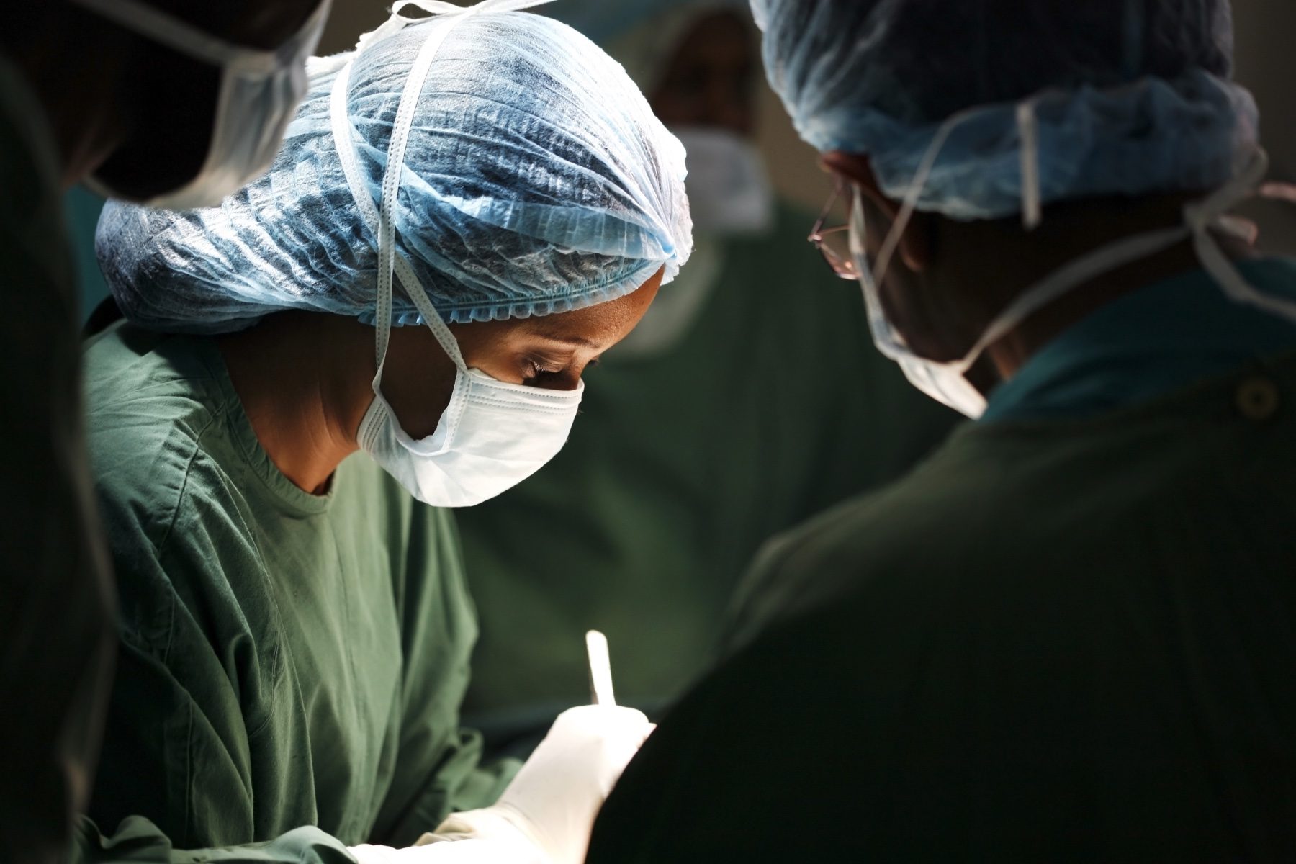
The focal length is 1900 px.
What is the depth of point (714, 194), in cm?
125.0
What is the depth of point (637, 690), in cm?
134.0
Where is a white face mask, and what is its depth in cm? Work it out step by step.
Pixel: (473, 439)
Edge pixels: (375, 460), (574, 416)
Apparent size = sqrt((574 - 375)^2 + (460 - 416)^2) = 204 px
True size ≈ 10.5 cm
Depth = focal length * true size / apparent size = 1900 * 10.5 / 204 = 97.8 cm
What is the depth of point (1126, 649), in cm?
67.0
